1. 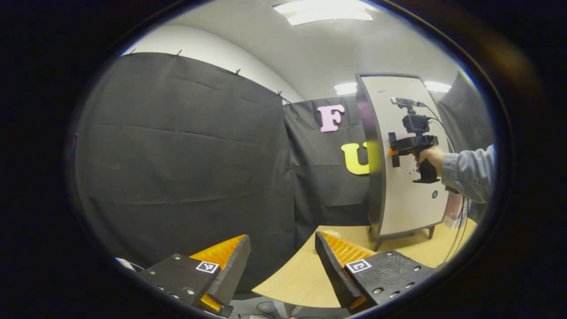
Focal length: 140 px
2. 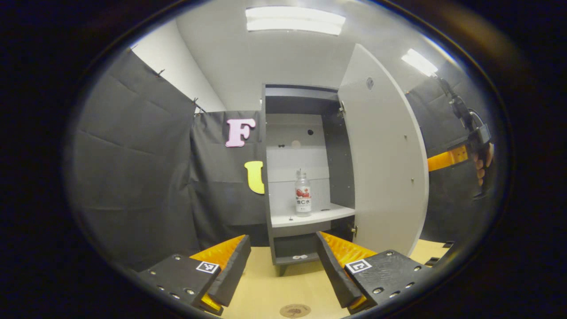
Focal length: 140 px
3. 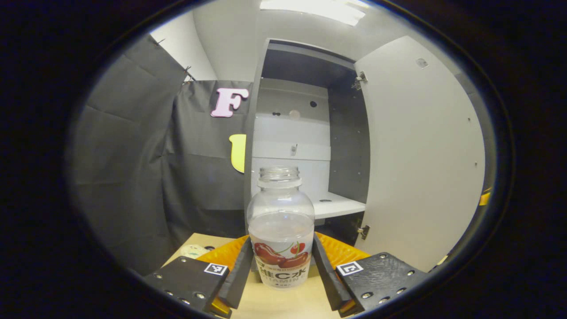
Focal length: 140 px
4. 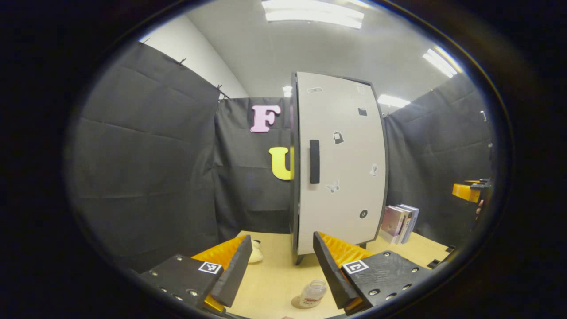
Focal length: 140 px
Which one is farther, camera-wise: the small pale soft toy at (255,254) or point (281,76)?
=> Point (281,76) lies farther out.
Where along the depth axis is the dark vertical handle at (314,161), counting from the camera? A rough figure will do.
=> 40 cm.
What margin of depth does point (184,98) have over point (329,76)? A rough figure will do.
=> About 34 cm further away.
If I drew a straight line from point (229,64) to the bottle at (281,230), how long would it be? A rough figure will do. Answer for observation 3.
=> The distance is about 335 cm.
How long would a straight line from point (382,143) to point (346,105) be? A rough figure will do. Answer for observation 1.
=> They're about 104 cm apart.
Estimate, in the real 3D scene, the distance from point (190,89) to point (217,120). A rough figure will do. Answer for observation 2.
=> Estimated: 123 cm.
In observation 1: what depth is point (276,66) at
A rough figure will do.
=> I'd say 228 cm.
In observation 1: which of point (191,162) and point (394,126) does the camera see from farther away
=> That's point (191,162).
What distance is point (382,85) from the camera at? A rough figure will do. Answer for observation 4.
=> It's roughly 212 cm from the lens.
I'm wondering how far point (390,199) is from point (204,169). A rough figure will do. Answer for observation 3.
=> Around 97 cm.
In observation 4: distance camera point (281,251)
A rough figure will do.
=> That's 63 cm.
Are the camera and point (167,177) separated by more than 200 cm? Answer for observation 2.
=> No
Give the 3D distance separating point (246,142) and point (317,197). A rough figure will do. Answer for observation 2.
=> 87 cm or so.
